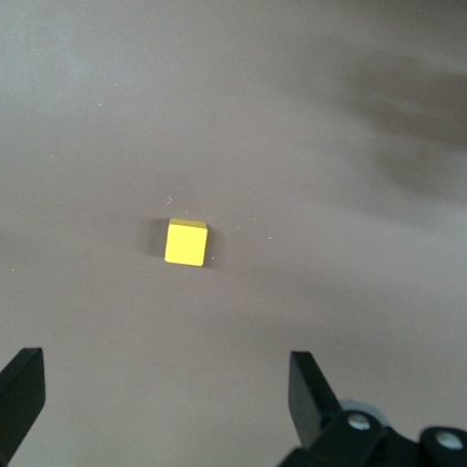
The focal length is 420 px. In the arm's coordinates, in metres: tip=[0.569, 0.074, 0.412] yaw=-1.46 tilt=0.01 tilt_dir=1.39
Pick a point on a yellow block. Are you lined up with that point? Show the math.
Yellow block: pixel (187, 235)
Where the gripper would land: (190, 219)
Offset right in the image ≈ -0.005 m
Offset up in the image ≈ -0.016 m
Image right, in the arm's axes = (cos(yaw), sin(yaw)) = (cos(-1.46), sin(-1.46)) = (0.111, -0.994)
Image up, in the arm's axes = (-sin(yaw), cos(yaw)) = (0.994, 0.111)
Move = offset right × image right + offset up × image up = -0.005 × (0.111, -0.994) + (-0.016) × (0.994, 0.111) = (-0.016, 0.003) m
Target = tip + move = (0.569, 0.074) + (-0.016, 0.003) = (0.553, 0.077) m
Distance to move = √((-0.016)² + 0.003²) = 0.016 m
Lined up (within 0.02 m)? 0.016 < 0.02, so yes
